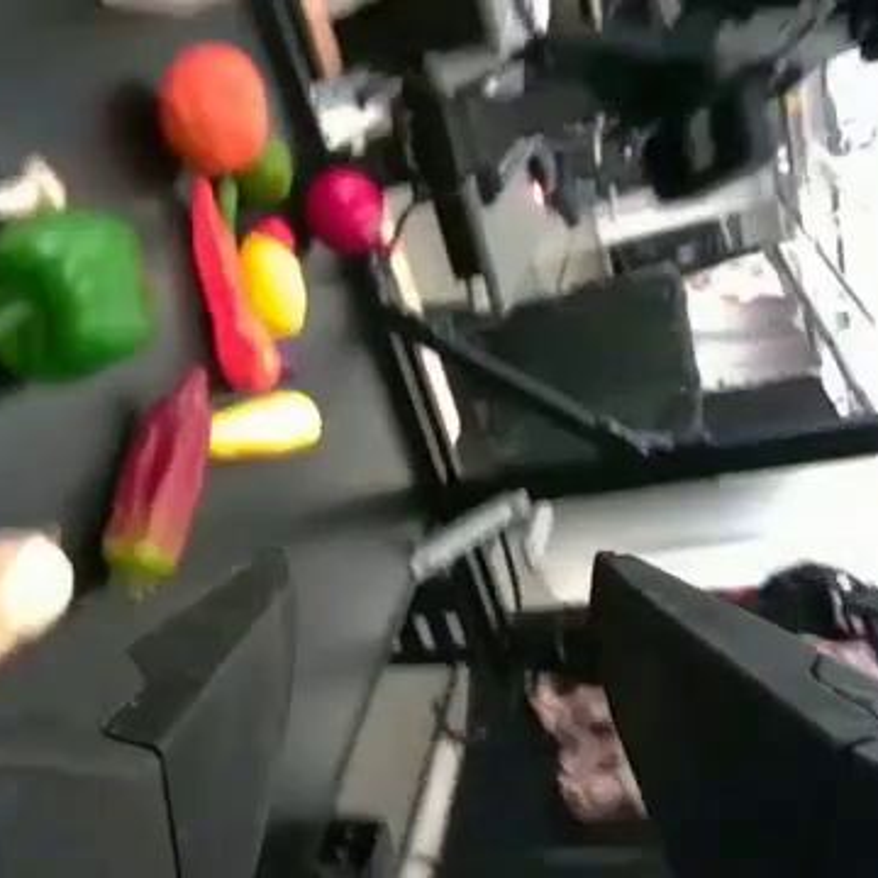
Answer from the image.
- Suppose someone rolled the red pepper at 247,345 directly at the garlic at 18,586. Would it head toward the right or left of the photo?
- left
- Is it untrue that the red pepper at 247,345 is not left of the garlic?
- no
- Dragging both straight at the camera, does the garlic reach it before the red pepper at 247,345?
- yes
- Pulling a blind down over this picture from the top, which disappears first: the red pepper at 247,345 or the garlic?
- the red pepper
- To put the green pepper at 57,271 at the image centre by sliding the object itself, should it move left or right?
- right
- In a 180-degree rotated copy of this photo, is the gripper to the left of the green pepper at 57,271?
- yes
